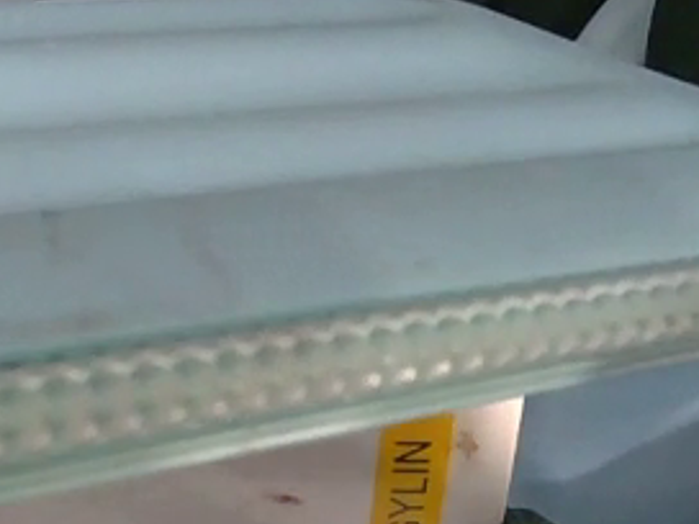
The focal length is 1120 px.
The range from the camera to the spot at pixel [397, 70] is 5 in.
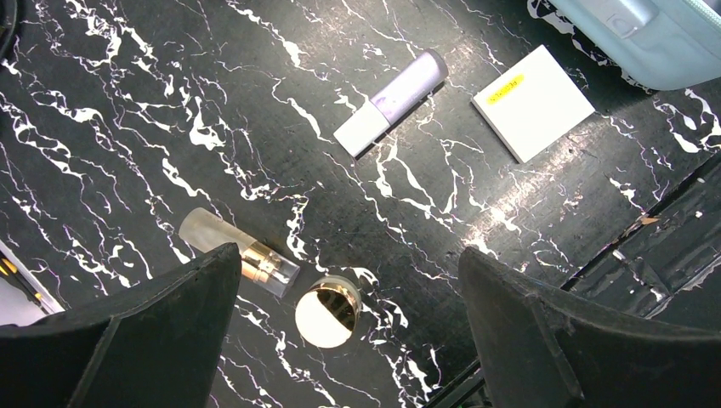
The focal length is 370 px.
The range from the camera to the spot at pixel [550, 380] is 3 in.
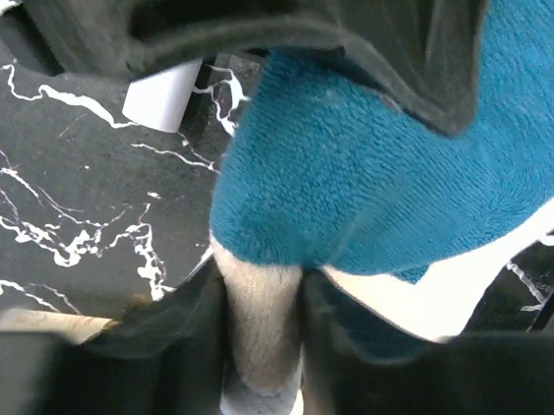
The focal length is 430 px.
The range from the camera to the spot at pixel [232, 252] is 5 in.
